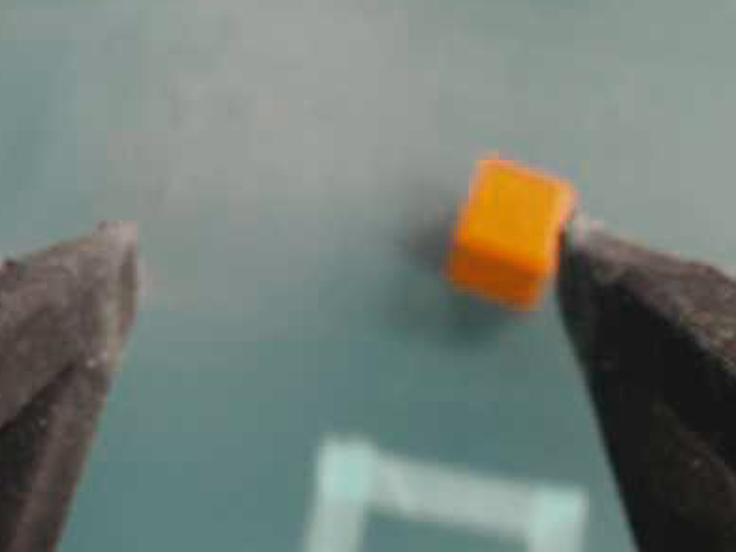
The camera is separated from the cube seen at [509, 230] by 299 millimeters.
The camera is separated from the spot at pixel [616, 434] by 144 millimeters.
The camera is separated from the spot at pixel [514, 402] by 315 millimeters.
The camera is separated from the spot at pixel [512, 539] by 299 millimeters.
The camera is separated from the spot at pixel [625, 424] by 142 millimeters.
